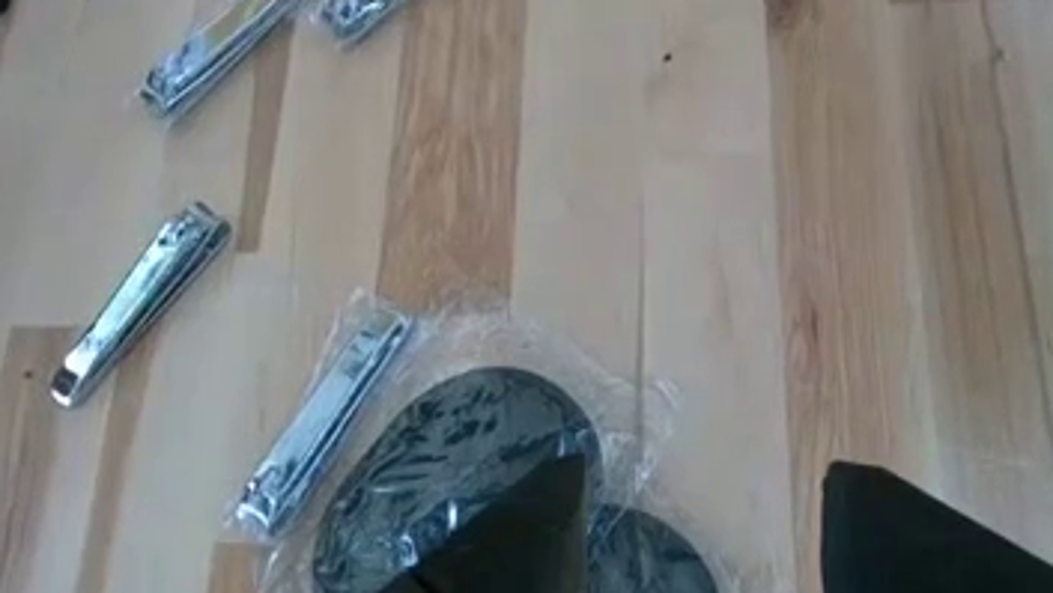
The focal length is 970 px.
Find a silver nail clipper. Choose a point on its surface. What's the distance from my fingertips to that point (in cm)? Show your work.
Where the fingertips would meet: pixel (708, 492), depth ≈ 10.9 cm
Silver nail clipper: pixel (189, 236), depth ≈ 32.8 cm
Ahead = object depth - fingertip depth = 32.8 - 10.9 = 21.9 cm
Right of the fingertips ≈ -15.5 cm
Down from the fingertips ≈ -4.9 cm
Distance = √(ahead² + right² + down²) = √(21.9² + (-15.5)² + (-4.9)²) = 27.3 cm
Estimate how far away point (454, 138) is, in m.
0.345
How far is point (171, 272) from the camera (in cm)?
32.6
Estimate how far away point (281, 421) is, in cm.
31.2
